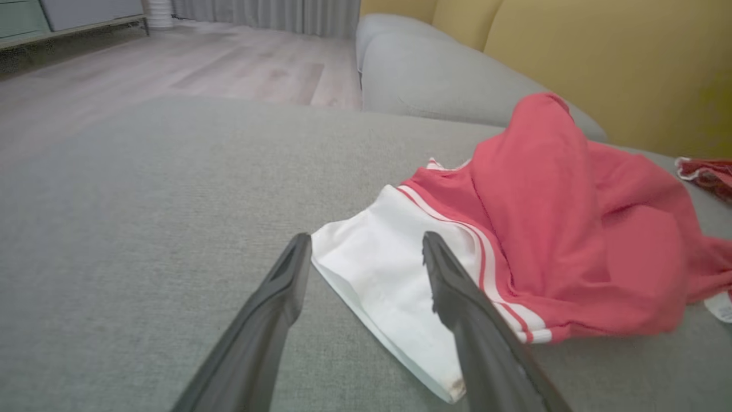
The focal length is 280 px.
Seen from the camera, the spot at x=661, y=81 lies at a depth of 580mm.
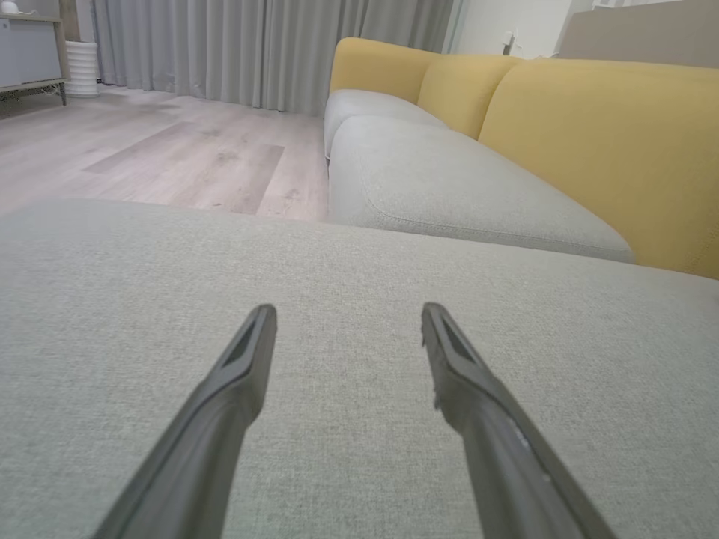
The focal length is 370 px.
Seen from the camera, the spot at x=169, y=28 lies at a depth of 3093mm.
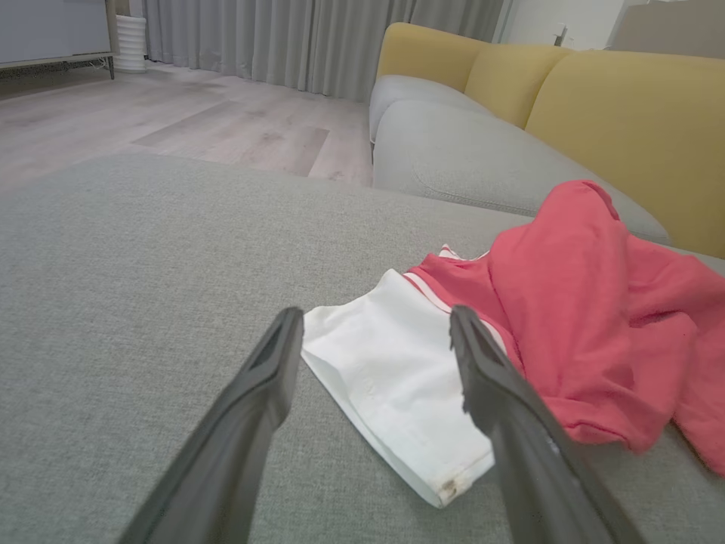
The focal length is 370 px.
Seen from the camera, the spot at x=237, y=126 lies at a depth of 2026mm.
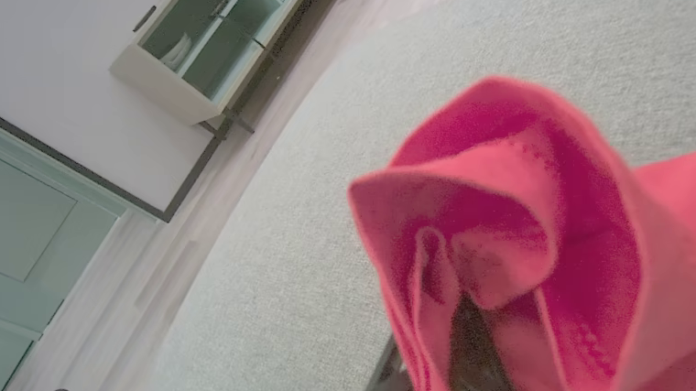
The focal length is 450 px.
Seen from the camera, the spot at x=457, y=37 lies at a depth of 363mm.
